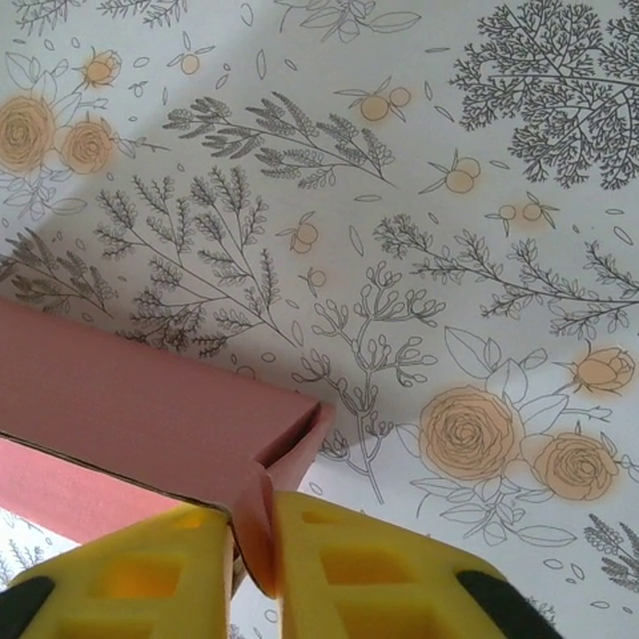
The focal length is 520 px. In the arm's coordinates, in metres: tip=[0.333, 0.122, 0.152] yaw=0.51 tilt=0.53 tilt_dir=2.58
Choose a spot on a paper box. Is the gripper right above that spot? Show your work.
Paper box: pixel (43, 413)
Spot straight below the gripper: (252, 517)
Gap right in the picture ≈ -0.050 m
Gap up in the picture ≈ 0.015 m
Picture right, in the arm's axes = (cos(yaw), sin(yaw)) = (cos(0.51), sin(0.51)) = (0.873, 0.488)
Picture up, in the arm's axes = (-sin(yaw), cos(yaw)) = (-0.488, 0.873)
Move = gap right × picture right + gap up × picture up = -0.050 × (0.873, 0.488) + 0.015 × (-0.488, 0.873) = (-0.051, -0.011) m
Goal = tip + move = (0.333, 0.122) + (-0.051, -0.011) = (0.282, 0.111) m
Distance to move = √((-0.051)² + (-0.011)²) = 0.052 m
Lined up (within 0.02 m)? 0.052 ≥ 0.02, so no
